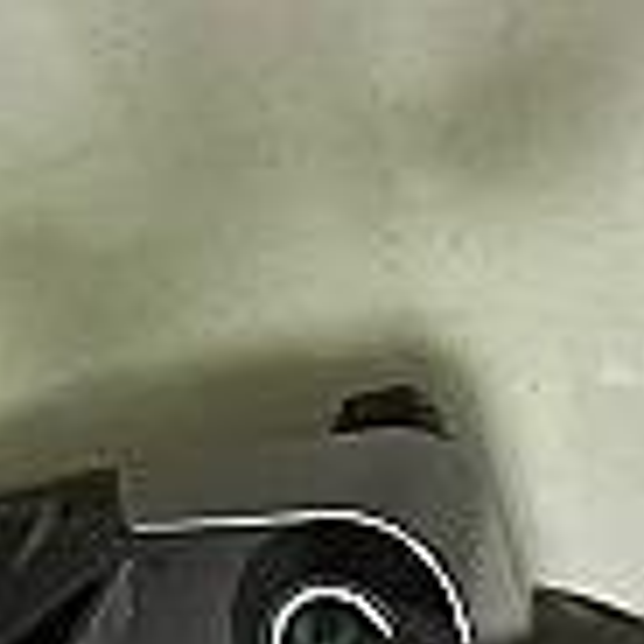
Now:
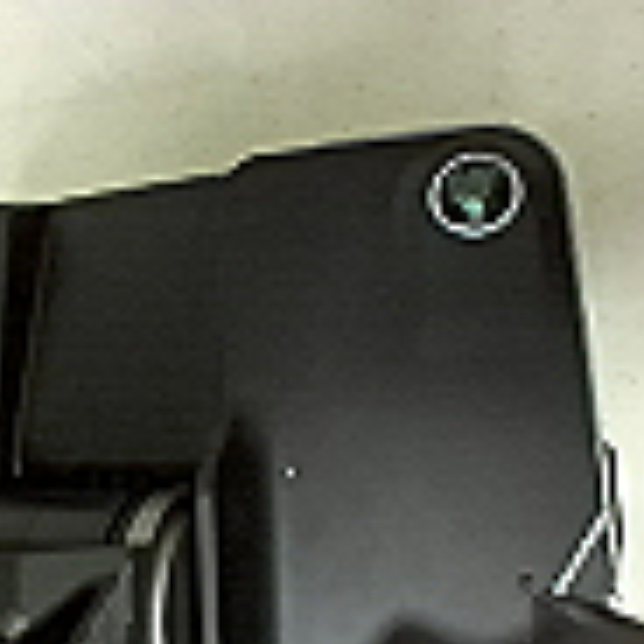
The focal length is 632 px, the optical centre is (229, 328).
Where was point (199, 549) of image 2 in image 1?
out of view
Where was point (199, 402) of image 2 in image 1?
out of view
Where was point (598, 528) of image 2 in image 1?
out of view
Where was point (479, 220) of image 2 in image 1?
out of view
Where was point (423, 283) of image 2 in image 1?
out of view
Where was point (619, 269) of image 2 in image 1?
[574, 470]
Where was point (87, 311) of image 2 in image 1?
out of view
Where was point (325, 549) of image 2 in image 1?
out of view
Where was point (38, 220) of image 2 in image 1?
out of view
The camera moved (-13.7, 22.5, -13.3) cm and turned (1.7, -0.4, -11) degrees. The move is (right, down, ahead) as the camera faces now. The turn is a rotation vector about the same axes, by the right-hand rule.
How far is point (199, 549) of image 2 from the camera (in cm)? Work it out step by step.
In image 1: out of view, so can't triangulate
Depth ≈ 37.3 cm
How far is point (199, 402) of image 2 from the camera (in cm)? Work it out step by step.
In image 1: out of view, so can't triangulate
Depth ≈ 46.9 cm
